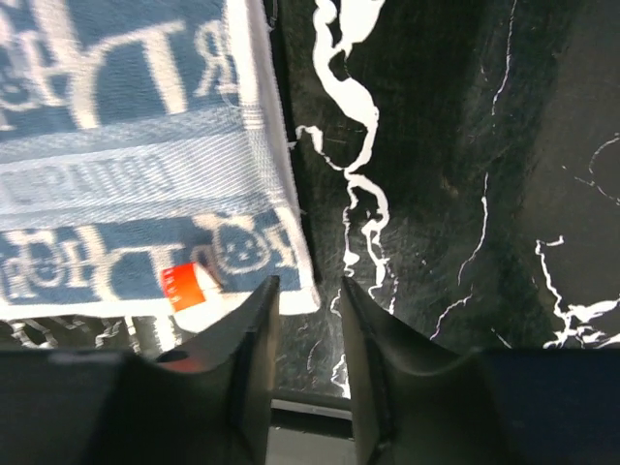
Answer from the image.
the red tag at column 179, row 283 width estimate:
1.5 centimeters.
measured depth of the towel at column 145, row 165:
16.0 centimeters.
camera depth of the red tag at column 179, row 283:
16.9 centimeters.
